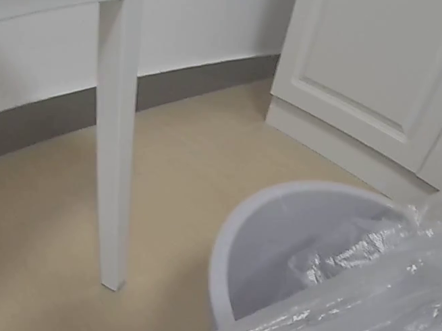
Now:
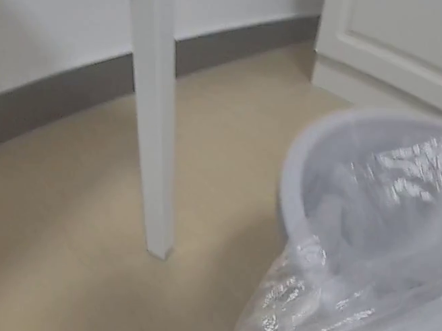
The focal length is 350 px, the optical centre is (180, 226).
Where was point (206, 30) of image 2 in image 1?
[167, 68]
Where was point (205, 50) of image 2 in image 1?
[165, 87]
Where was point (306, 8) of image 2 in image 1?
[267, 48]
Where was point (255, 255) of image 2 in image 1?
[200, 290]
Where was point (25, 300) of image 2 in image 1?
out of view
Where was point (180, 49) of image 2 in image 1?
[142, 85]
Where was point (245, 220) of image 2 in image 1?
[193, 256]
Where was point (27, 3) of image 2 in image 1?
out of view
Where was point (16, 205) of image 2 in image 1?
out of view
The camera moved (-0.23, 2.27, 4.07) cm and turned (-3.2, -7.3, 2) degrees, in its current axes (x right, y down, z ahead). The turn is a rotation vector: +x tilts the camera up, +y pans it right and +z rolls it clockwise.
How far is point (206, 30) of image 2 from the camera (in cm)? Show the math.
Match in image 1: (167, 68)
Lens distortion: too large to triangulate
Estimated depth ≈ 77.2 cm
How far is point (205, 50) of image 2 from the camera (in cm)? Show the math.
Match in image 1: (165, 87)
Lens distortion: too large to triangulate
Estimated depth ≈ 80.5 cm
